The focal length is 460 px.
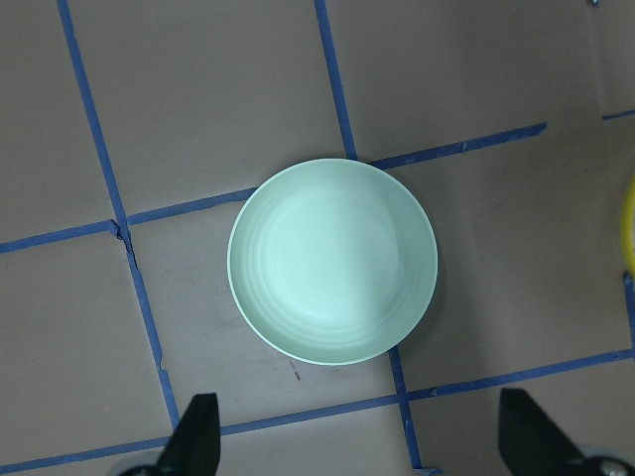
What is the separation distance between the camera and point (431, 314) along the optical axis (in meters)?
0.47

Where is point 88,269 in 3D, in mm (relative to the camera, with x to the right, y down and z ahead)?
(-239, 30, 476)

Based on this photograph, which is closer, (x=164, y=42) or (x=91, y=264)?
(x=164, y=42)

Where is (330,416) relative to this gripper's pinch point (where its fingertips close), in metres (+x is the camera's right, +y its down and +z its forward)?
(-0.001, 0.131, 0.328)

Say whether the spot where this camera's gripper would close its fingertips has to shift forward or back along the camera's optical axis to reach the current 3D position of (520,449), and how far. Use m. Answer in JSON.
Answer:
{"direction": "back", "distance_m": 0.028}

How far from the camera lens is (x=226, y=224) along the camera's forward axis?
18.30 inches

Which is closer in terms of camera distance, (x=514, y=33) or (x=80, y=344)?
(x=514, y=33)

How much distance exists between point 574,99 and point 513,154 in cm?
7.5

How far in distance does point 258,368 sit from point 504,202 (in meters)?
0.30

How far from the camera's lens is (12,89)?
0.45 metres

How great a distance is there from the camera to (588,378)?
1.551ft

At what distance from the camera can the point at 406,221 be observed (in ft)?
1.46

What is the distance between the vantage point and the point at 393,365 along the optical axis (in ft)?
1.57

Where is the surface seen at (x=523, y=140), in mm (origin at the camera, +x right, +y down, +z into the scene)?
(196, -96, 443)

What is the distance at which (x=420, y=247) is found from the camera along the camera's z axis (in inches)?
17.53

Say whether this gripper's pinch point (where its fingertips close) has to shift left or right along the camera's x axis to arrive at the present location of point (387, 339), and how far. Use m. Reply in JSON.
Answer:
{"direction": "right", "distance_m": 0.054}

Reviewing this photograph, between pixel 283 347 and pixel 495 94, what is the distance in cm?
31.9

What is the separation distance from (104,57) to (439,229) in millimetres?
369

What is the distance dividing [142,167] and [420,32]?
0.30 metres

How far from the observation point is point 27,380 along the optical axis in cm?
49.5

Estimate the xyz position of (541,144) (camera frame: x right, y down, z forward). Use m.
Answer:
(0.213, -0.092, 0.443)

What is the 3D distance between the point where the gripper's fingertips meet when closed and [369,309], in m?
0.31

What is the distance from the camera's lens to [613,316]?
464 millimetres

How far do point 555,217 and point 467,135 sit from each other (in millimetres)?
119
